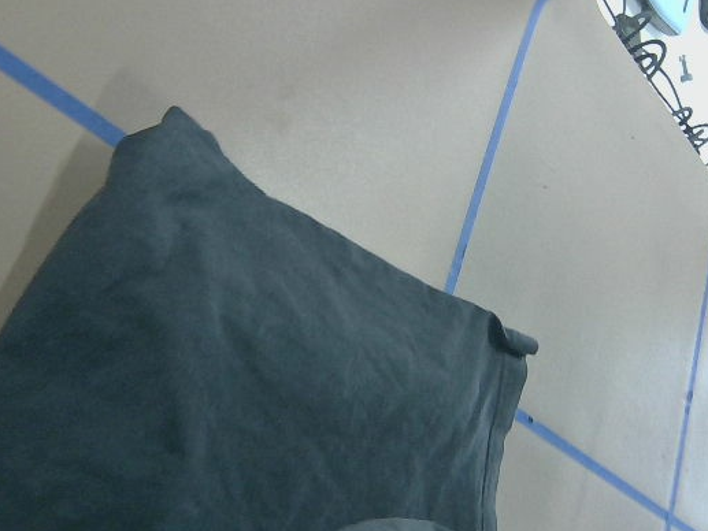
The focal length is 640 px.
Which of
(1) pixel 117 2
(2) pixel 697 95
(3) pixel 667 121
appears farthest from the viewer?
(2) pixel 697 95

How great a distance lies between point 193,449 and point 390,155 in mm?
228

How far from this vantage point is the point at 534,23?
556 mm

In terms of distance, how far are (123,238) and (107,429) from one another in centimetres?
8.9

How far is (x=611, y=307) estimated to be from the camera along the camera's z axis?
607 mm

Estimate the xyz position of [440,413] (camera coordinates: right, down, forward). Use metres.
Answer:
(0.058, 0.100, 0.432)

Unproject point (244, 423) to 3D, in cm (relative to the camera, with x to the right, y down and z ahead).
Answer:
(-5.8, 8.4, 33.6)

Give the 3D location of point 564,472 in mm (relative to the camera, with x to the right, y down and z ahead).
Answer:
(176, 173, 538)

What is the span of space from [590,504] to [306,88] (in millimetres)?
429

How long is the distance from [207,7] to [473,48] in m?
0.230

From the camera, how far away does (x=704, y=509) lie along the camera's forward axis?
70.8 cm

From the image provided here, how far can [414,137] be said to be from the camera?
447 mm

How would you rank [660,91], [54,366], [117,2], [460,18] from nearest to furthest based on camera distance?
[54,366] → [117,2] → [460,18] → [660,91]

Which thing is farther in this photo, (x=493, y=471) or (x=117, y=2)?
(x=493, y=471)

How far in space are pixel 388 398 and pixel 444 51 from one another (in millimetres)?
256

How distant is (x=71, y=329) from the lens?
11.07 inches

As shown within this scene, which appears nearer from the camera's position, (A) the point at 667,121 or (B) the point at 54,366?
(B) the point at 54,366

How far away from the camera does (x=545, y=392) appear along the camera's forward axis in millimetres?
527

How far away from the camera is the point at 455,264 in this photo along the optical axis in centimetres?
46.5

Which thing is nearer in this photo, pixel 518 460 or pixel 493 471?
pixel 493 471

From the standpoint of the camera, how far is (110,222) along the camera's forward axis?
0.296m

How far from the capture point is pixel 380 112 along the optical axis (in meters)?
0.426

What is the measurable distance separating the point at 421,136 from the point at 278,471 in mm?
246
